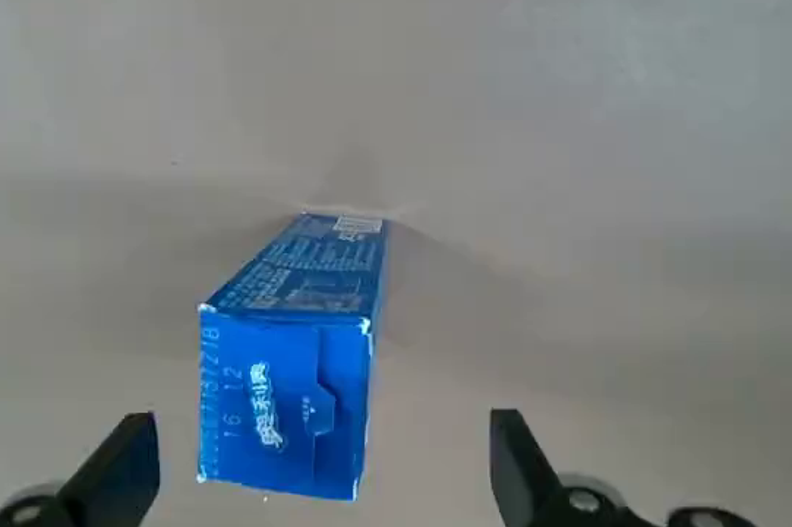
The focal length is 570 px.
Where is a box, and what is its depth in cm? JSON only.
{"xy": [289, 327], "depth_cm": 16.8}
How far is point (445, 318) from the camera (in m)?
0.348
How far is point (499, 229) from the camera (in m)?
0.337
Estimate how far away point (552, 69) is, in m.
0.320
